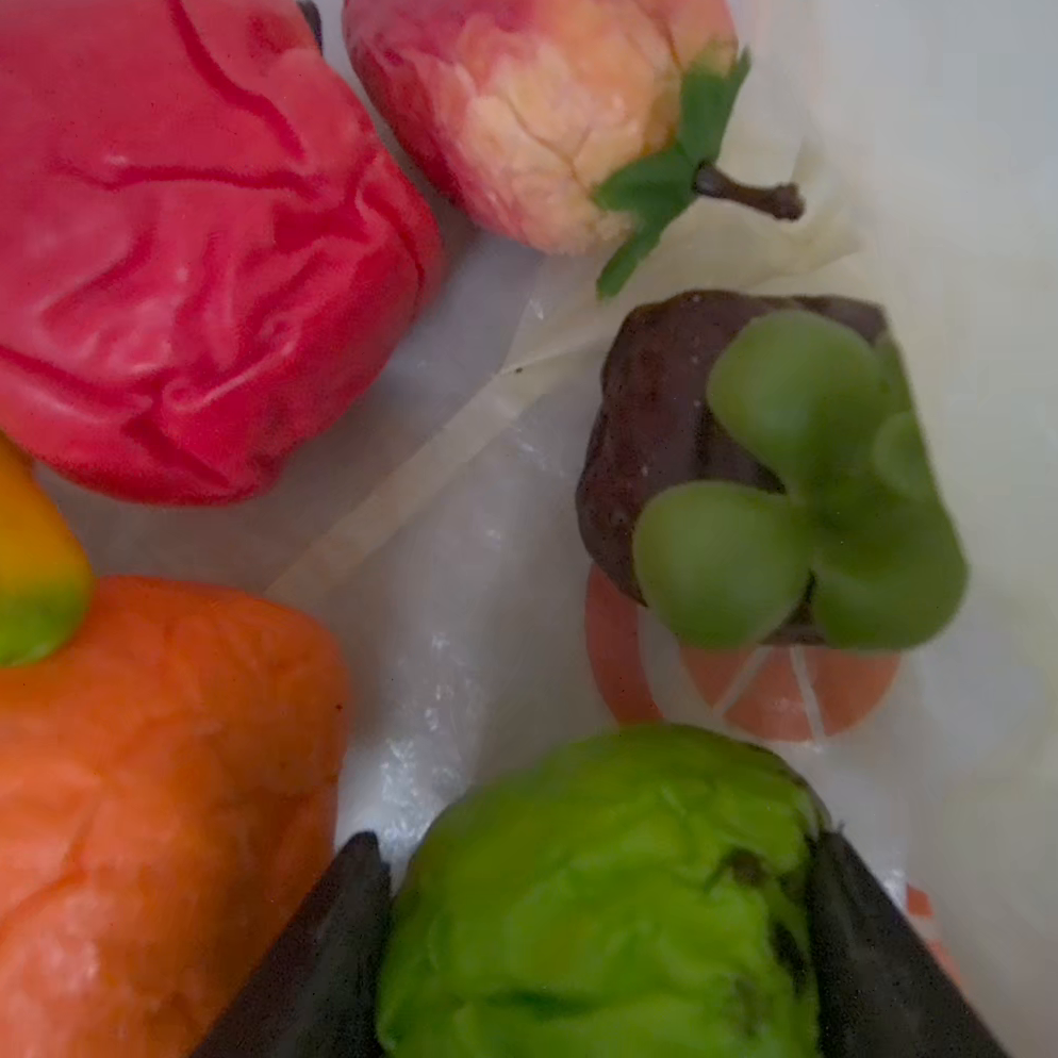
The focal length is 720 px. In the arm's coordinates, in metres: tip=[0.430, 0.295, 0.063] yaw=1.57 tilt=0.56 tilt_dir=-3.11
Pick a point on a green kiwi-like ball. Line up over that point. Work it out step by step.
Green kiwi-like ball: pixel (600, 899)
Spot straight below the gripper: (611, 862)
Offset right in the image ≈ 0.000 m
Offset up in the image ≈ 0.009 m (measured in the arm's xy plane; from this camera angle, the point appears below the landing spot)
Image right, in the arm's axes = (cos(yaw), sin(yaw)) = (cos(1.57), sin(1.57)) = (0.001, 1.000)
Image up, in the arm's axes = (-sin(yaw), cos(yaw)) = (-1.000, 0.001)
Move = offset right × image right + offset up × image up = 0.000 × (0.001, 1.000) + 0.009 × (-1.000, 0.001) = (-0.009, 0.000) m
Goal = tip + move = (0.430, 0.295) + (-0.009, 0.000) = (0.421, 0.295) m
Length of the move = √((-0.009)² + 0.000²) = 0.009 m
Already lined up (within 0.02 m)? 0.009 < 0.02, so yes
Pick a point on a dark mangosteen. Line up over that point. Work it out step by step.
Dark mangosteen: pixel (666, 422)
Spot straight below the gripper: (611, 862)
Offset right in the image ≈ 0.007 m
Offset up in the image ≈ 0.054 m
Image right, in the arm's axes = (cos(yaw), sin(yaw)) = (cos(1.57), sin(1.57)) = (0.001, 1.000)
Image up, in the arm's axes = (-sin(yaw), cos(yaw)) = (-1.000, 0.001)
Move = offset right × image right + offset up × image up = 0.007 × (0.001, 1.000) + 0.054 × (-1.000, 0.001) = (-0.054, 0.007) m
Goal = tip + move = (0.430, 0.295) + (-0.054, 0.007) = (0.376, 0.302) m
Length of the move = √((-0.054)² + 0.007²) = 0.054 m
Already lined up (within 0.02 m)? 0.054 ≥ 0.02, so no
